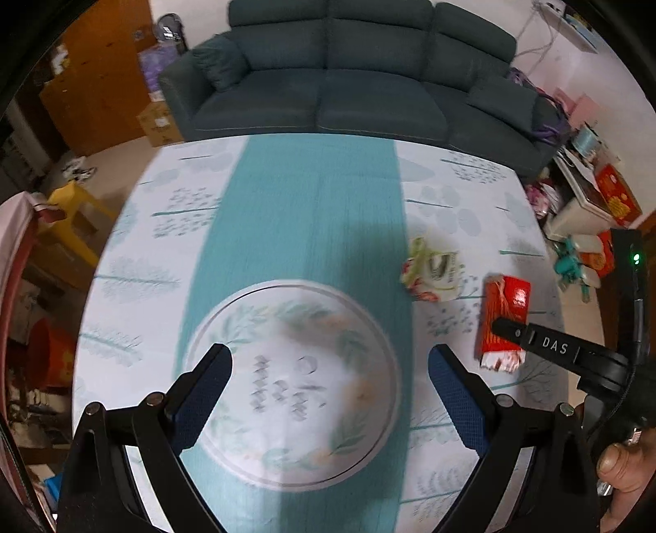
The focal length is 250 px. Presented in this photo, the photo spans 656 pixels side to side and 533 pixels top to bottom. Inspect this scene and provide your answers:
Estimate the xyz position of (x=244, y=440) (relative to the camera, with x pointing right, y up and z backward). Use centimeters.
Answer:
(-7.4, -14.5, -18.4)

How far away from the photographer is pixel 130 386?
0.193 meters

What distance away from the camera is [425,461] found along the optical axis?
176mm

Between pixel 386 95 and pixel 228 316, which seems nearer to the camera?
pixel 228 316

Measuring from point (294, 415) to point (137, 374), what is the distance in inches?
6.94

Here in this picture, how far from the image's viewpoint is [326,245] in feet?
0.866

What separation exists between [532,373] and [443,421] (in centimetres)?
13.2

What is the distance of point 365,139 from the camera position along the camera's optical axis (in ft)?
1.129

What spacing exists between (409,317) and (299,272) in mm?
116

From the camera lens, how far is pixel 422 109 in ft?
2.900

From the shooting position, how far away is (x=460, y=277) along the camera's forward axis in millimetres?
252

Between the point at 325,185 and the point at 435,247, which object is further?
the point at 325,185

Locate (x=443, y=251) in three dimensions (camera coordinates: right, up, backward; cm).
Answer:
(13.1, 2.9, -26.4)

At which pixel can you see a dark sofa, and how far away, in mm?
(349, 74), 1039 mm

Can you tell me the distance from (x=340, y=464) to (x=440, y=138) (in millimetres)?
1141

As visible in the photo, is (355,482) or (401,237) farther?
(401,237)

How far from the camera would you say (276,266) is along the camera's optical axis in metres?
0.253

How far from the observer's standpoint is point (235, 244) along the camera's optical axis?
263 mm

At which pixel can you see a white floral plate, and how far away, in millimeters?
(254, 458), 177 millimeters
